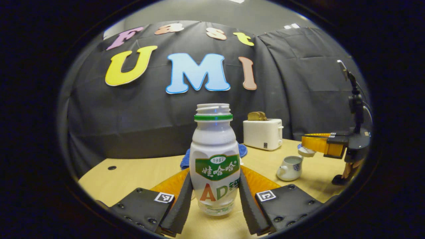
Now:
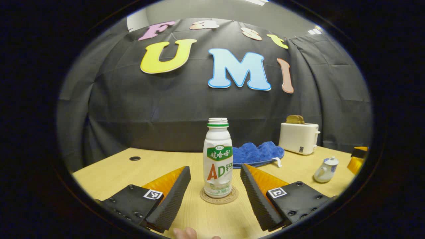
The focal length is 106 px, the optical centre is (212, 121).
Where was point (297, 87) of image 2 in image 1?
[260, 83]
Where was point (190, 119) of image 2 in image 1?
[152, 126]
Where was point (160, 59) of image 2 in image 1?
[122, 70]
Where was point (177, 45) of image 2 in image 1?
[138, 53]
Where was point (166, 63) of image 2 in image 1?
[127, 74]
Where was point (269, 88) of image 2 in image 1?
[228, 88]
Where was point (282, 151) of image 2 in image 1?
[244, 149]
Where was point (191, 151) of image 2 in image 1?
[158, 157]
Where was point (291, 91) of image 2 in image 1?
[254, 87]
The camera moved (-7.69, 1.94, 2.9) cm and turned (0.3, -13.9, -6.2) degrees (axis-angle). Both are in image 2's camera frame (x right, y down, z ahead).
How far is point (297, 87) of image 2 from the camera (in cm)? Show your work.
Same point in image 1: (260, 83)
Lens distortion: too large to triangulate
Estimated depth ≈ 61.4 cm
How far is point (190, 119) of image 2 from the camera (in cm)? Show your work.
Same point in image 1: (152, 126)
Lens distortion: too large to triangulate
Estimated depth ≈ 52.7 cm
